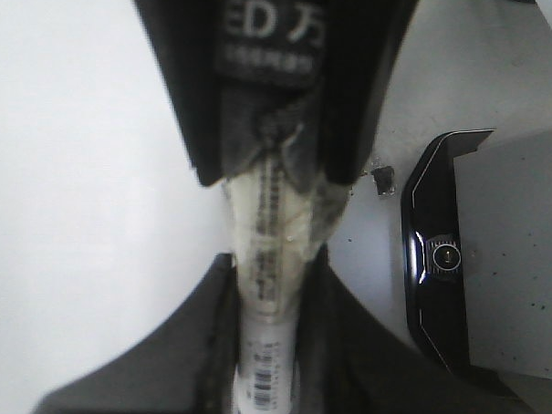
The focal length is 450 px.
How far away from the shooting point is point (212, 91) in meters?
0.067

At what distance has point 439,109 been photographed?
1.153 m

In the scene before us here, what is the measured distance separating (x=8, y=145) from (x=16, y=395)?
0.509ft

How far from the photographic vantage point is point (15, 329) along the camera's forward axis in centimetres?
28.2

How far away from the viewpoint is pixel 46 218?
299 mm

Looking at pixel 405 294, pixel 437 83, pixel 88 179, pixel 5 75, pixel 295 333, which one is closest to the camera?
pixel 295 333

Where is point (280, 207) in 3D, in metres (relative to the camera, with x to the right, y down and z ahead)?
(0.001, 0.000, 0.078)

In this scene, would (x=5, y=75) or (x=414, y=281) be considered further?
(x=414, y=281)

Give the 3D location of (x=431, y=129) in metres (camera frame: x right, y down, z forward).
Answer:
(0.397, -0.198, 1.147)

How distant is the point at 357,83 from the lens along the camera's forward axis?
0.205 feet

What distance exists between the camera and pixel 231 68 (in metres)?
0.063

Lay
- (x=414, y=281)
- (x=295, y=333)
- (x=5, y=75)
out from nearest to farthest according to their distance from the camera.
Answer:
(x=295, y=333), (x=5, y=75), (x=414, y=281)

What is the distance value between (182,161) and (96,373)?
12.79 inches

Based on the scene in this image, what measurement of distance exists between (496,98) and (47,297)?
3.771 ft

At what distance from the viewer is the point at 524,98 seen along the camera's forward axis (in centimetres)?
112.8

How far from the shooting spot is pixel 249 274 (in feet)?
0.299

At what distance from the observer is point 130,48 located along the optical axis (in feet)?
1.161

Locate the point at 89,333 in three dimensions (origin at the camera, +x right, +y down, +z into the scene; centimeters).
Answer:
(-12.8, 8.7, 31.3)

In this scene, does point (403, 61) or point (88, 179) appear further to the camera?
point (403, 61)

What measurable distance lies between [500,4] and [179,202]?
1.178 meters

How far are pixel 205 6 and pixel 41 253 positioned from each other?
281mm

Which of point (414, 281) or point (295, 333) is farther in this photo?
point (414, 281)

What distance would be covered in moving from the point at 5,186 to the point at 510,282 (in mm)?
665
